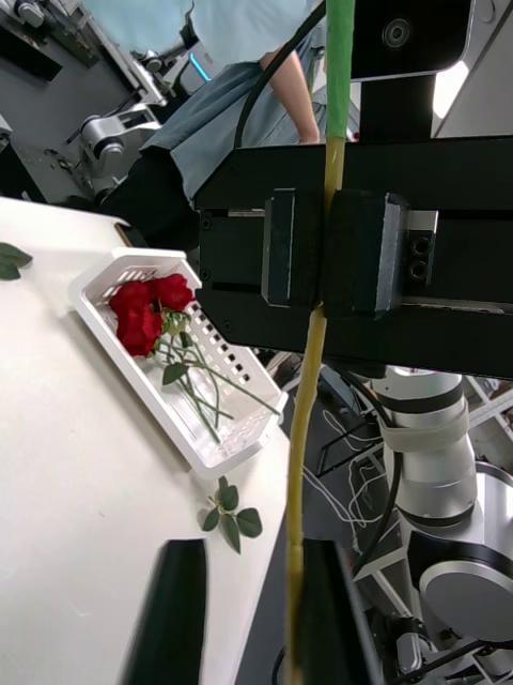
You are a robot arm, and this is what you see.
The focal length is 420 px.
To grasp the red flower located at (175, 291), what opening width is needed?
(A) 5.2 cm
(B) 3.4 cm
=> (A)
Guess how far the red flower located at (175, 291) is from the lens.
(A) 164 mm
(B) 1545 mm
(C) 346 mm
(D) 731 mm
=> (D)
